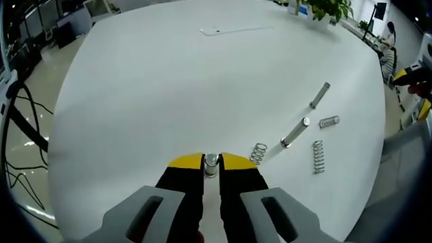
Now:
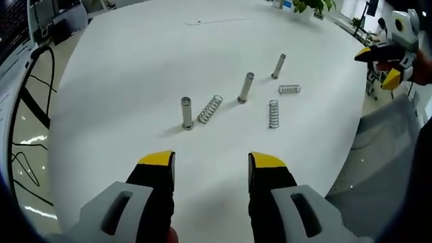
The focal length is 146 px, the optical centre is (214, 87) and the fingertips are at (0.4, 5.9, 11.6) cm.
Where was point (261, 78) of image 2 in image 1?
[299, 110]
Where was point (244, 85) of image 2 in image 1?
[295, 130]
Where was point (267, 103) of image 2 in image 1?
[311, 143]
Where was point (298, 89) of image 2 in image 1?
[337, 120]
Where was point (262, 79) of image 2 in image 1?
[301, 111]
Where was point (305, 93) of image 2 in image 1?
[341, 124]
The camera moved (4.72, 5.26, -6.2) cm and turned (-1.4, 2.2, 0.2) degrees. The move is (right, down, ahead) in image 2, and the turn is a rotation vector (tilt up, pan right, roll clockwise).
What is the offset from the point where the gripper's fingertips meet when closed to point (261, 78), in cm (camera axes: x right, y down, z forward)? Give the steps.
Same point in image 1: (299, 110)
Lens distortion: too large to triangulate
Depth ≈ 29.5 cm
Right of the camera ≈ 9.7 cm
Down from the camera ≈ -1.7 cm
From the fingertips = (right, down, depth) - fingertips = (9.7, -1.7, 29.5) - (0.4, 5.9, 11.6) = (9.3, -7.6, 17.9) cm
Between the fingers? no
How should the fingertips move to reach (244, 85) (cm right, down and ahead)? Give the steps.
Same point in image 1: (295, 130)
Lens distortion: too large to triangulate
Depth ≈ 22.0 cm
Right of the camera = (x - centre x) × depth / focal length = (244 - 214) × 22.0 / 146 = 4.5 cm
Down from the camera = (y - centre y) × depth / focal length = (85 - 87) × 22.0 / 146 = -0.3 cm
From the fingertips = (right, down, depth) - fingertips = (4.5, -0.3, 22.0) - (0.4, 5.9, 11.6) = (4.1, -6.2, 10.4) cm
Between the fingers? no
